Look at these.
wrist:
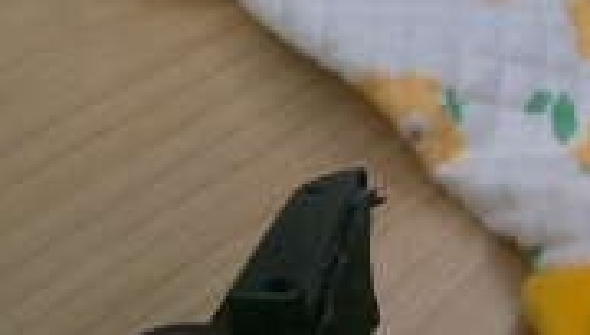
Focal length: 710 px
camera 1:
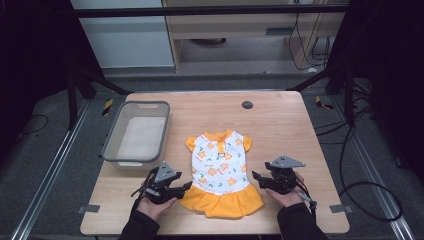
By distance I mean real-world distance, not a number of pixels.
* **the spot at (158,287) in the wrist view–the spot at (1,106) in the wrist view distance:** 68 mm
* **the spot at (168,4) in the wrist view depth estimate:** 209 mm
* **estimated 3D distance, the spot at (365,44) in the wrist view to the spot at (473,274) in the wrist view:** 57 mm
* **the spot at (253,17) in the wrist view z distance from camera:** 202 mm
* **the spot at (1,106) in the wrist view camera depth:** 195 mm
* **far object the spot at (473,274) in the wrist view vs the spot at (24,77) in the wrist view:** the spot at (24,77) in the wrist view
